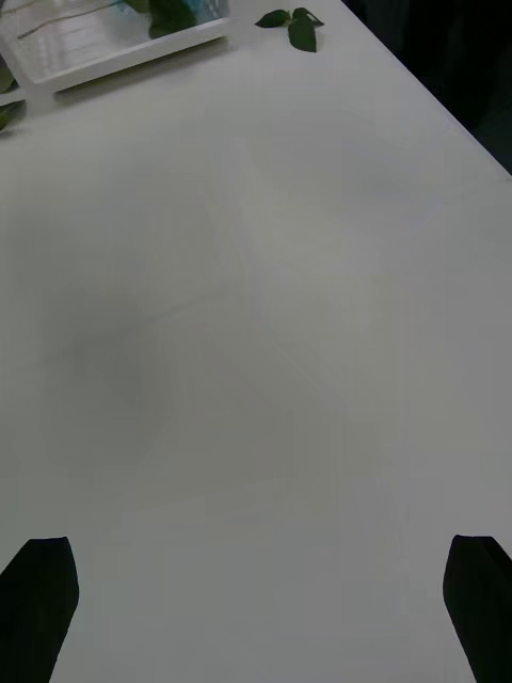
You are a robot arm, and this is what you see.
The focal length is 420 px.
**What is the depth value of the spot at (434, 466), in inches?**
around 14.7 in

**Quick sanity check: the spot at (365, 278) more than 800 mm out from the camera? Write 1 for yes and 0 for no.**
0

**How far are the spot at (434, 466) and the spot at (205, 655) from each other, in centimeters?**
around 24.9 cm

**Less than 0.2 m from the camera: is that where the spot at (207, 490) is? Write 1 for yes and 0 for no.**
0

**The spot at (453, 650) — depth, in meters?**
around 0.317 m

